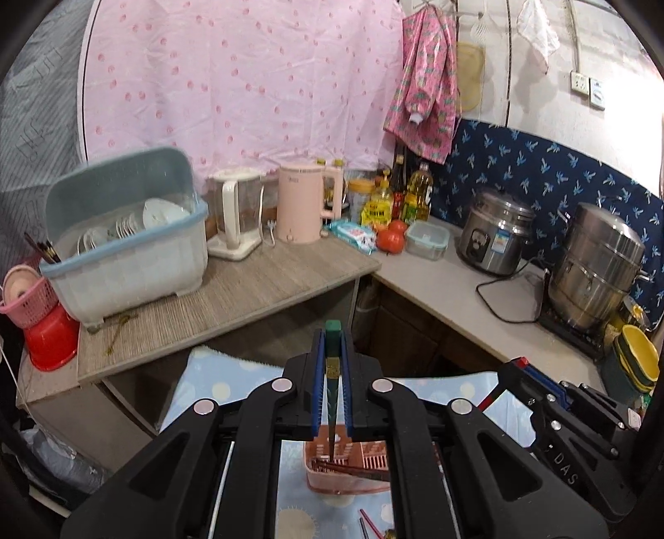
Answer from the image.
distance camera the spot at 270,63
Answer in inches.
22.2 inches

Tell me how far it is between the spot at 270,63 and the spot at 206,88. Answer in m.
0.215 meters

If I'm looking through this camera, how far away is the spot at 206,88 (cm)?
48.6 centimeters

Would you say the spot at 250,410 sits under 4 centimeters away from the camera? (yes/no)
no

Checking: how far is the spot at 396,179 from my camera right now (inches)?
39.1 inches

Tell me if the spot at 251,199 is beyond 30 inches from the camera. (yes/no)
no

